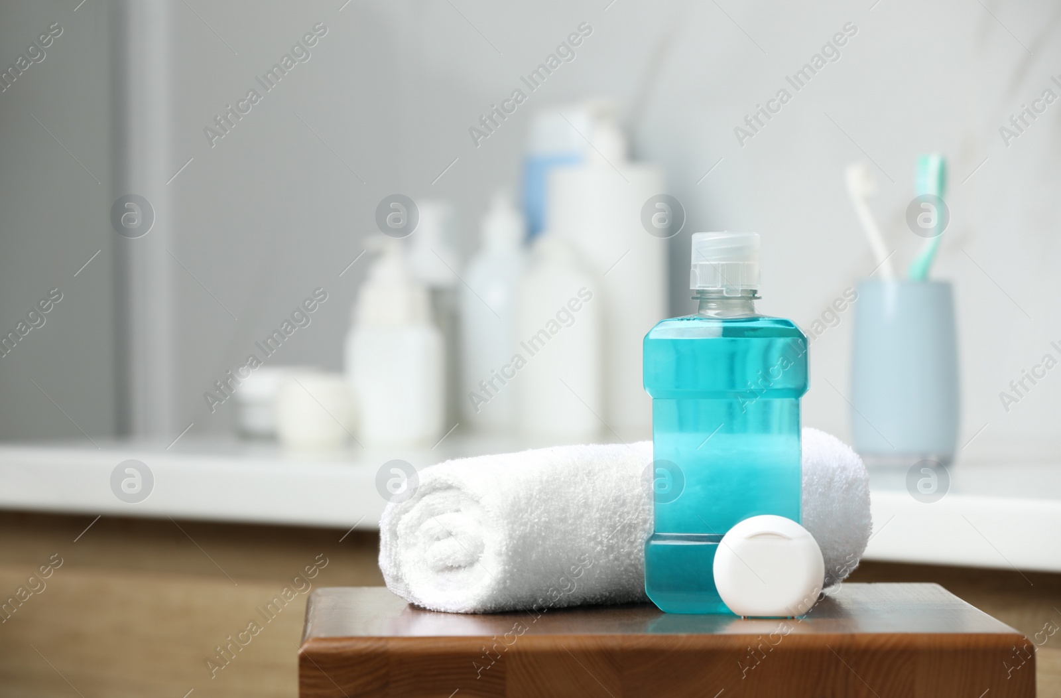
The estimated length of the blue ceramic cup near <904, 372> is 11.6 centimeters.
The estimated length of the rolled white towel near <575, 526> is 20.7 centimeters.
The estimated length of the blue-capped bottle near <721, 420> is 15.9 centimeters.
